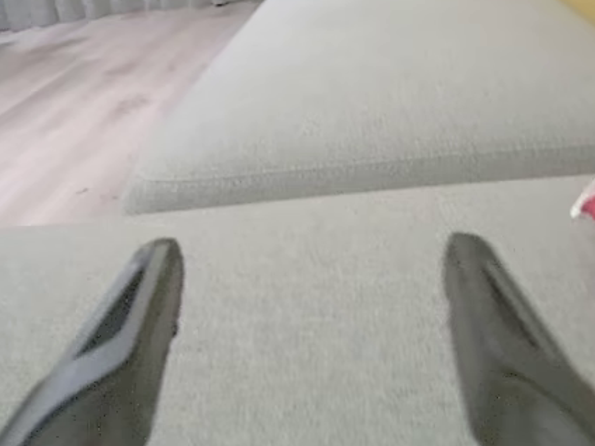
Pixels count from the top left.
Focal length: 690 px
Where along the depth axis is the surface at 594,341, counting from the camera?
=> 28 cm.
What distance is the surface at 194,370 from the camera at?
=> 29 cm.
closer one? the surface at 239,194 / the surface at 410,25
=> The surface at 239,194.
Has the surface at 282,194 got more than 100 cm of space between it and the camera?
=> Nope.
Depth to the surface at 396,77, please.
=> 70 cm.
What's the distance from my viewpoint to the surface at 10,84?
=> 255 cm.
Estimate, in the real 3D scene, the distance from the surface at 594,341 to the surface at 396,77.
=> 47 cm.
